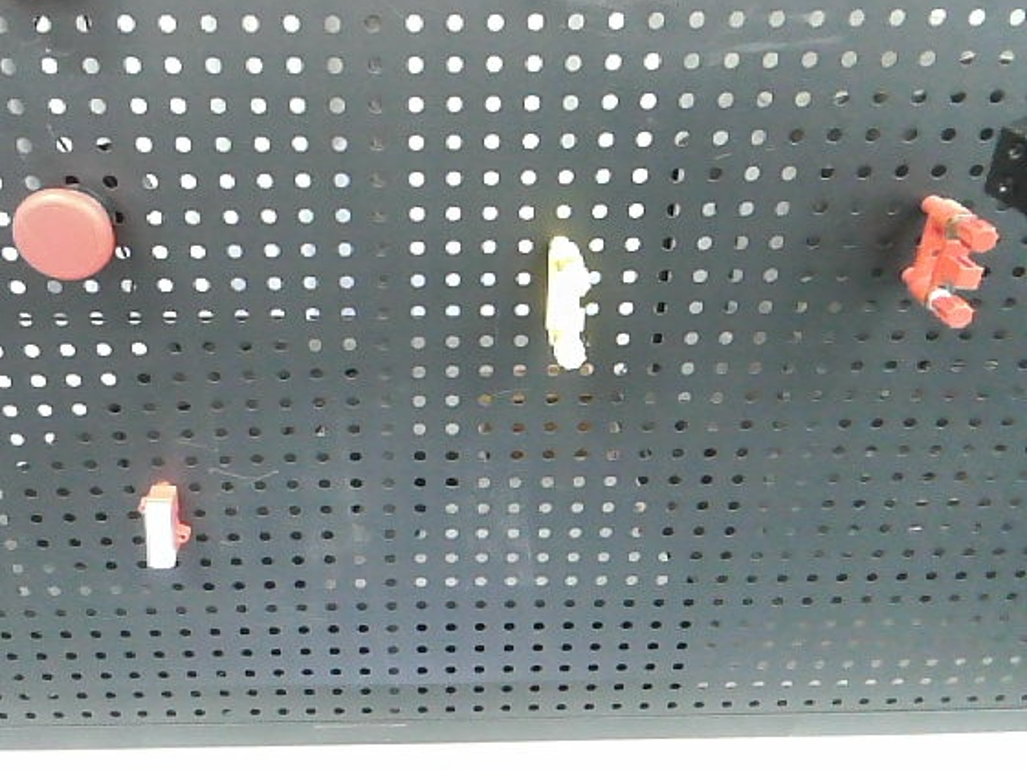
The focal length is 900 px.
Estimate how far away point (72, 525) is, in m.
0.456
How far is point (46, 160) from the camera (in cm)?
37.3
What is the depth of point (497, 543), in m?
0.465
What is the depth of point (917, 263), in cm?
39.0
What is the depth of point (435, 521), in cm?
45.9
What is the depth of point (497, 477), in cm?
44.7
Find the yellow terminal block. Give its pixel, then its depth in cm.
(565, 316), 36.7 cm
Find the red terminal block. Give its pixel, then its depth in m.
(945, 266), 0.374 m
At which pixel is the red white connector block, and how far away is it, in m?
(165, 530), 0.437 m
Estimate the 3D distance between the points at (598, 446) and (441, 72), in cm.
19.4
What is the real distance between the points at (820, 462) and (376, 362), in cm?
22.7
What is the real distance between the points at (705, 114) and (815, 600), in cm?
27.6
